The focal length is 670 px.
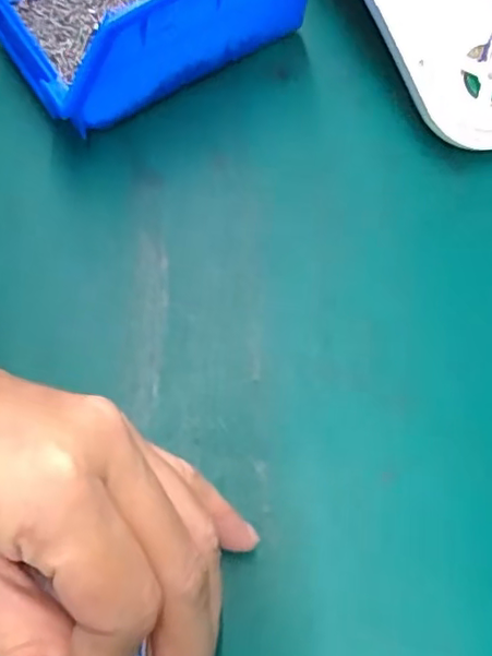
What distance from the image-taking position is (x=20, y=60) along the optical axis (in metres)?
0.287

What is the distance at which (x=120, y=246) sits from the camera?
0.933ft

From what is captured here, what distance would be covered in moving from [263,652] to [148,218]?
6.69 inches

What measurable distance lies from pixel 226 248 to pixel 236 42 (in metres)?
0.099

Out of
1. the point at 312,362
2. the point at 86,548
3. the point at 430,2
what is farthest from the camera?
the point at 430,2

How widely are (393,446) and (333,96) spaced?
0.162 m

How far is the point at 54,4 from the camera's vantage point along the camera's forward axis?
304 millimetres

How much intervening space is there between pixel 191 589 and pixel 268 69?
0.794 feet

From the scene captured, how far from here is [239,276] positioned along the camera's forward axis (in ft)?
0.909

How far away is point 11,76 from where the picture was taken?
0.310 metres

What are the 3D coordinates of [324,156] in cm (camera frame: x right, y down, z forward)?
(3.5, -7.9, 30.0)

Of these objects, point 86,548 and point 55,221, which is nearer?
point 86,548

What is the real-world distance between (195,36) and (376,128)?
0.301ft

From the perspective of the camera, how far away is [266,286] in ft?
0.906

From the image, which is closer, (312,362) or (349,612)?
(349,612)

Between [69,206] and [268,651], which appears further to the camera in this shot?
[69,206]

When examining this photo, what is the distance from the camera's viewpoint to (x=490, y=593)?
24.2 centimetres

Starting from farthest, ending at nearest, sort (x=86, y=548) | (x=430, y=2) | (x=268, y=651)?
(x=430, y=2), (x=268, y=651), (x=86, y=548)

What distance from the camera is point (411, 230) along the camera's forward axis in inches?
11.28

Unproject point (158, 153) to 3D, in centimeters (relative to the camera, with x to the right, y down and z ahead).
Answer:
(-4.1, -8.2, 29.8)

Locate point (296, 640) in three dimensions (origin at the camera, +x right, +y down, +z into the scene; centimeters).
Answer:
(1.5, 10.1, 23.6)

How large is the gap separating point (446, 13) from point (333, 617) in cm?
24.9

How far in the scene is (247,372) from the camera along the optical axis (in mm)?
263
